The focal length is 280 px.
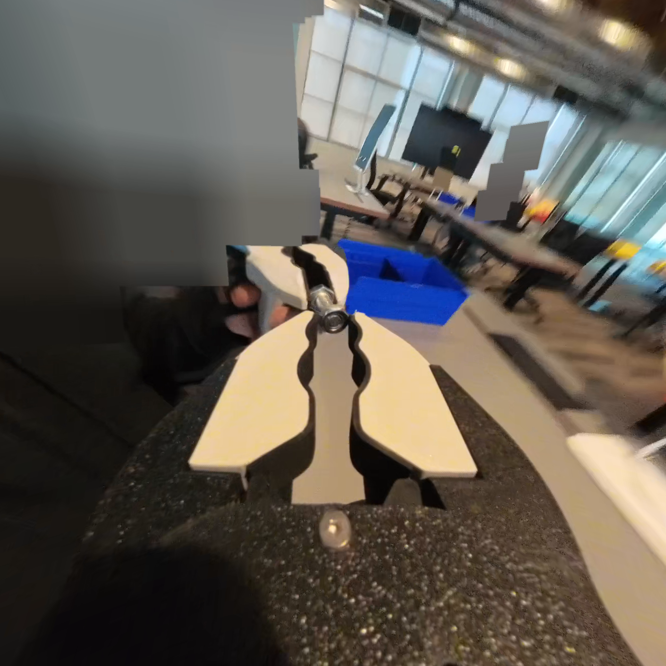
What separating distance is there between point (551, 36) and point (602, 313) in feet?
12.339

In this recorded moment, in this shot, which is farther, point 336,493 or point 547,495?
point 336,493

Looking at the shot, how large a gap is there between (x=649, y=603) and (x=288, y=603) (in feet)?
1.694

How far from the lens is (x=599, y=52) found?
148.86 inches

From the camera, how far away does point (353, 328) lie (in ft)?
0.372

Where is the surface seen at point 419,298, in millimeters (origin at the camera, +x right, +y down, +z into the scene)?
(196, -77, 630)

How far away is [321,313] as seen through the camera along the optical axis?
0.138 metres

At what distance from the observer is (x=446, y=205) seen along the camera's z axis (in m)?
3.529

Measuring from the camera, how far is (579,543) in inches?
13.57

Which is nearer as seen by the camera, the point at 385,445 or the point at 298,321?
the point at 385,445

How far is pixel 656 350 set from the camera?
324.1cm

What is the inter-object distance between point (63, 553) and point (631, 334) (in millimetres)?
5088

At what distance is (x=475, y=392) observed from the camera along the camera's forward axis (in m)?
0.528

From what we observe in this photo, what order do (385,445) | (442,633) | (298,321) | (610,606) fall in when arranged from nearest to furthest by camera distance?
1. (442,633)
2. (385,445)
3. (298,321)
4. (610,606)

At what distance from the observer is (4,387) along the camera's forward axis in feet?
0.545

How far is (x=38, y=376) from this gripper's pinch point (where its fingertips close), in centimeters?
20.5

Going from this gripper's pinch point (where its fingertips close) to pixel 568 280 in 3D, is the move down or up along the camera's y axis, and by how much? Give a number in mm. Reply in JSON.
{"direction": "up", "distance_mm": 526}

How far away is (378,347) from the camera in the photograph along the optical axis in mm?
99

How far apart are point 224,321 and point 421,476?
0.265 metres

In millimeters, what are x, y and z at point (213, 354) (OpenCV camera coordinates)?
(-146, 27, 342)

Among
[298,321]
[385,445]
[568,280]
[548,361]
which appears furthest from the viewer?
[568,280]

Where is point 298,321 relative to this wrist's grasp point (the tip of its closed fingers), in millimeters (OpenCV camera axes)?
(-14, 6, -30)

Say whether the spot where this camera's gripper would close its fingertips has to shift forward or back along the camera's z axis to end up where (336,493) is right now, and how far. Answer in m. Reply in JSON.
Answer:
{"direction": "forward", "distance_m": 0.178}

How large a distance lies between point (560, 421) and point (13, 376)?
72.8 centimetres

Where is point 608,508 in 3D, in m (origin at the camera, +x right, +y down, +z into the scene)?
(0.390, 0.249, 0.396)

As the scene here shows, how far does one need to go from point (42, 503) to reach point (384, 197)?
4.800 meters

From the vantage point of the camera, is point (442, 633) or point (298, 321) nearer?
point (442, 633)
